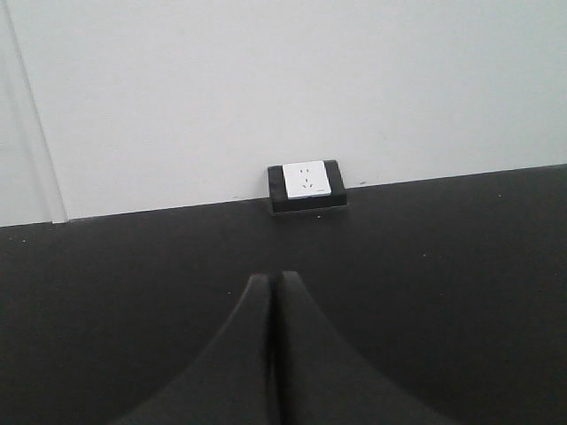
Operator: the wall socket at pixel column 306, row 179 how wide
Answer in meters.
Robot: 0.086 m
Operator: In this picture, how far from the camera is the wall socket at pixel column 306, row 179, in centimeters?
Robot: 87.3 cm
